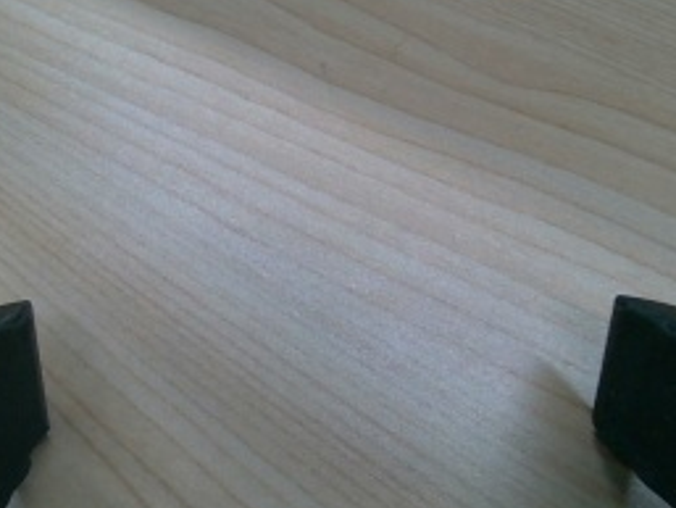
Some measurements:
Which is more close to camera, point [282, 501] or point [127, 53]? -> That would be point [282, 501].
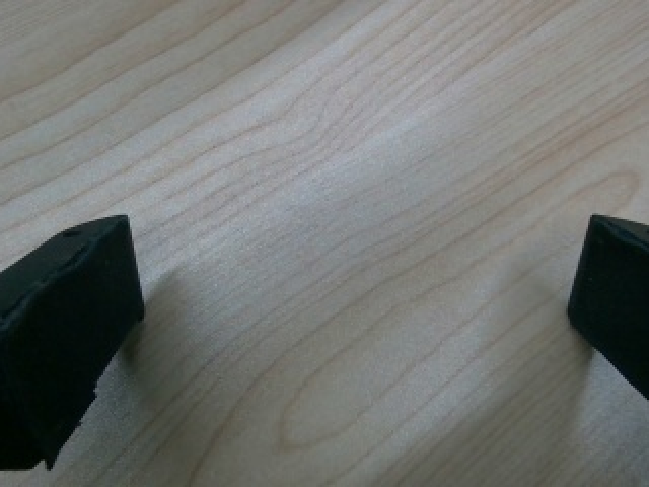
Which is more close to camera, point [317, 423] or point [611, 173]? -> That would be point [317, 423].
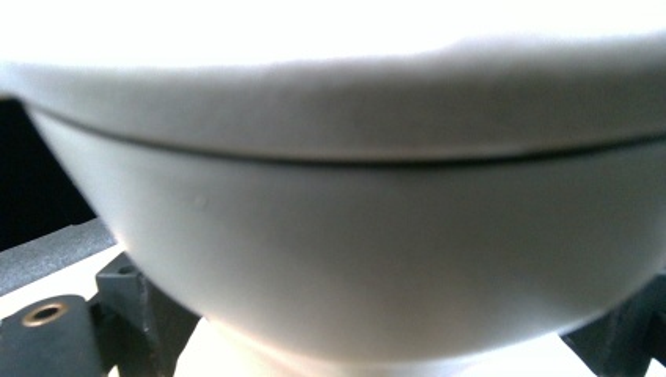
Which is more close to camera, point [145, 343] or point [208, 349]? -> That would be point [145, 343].
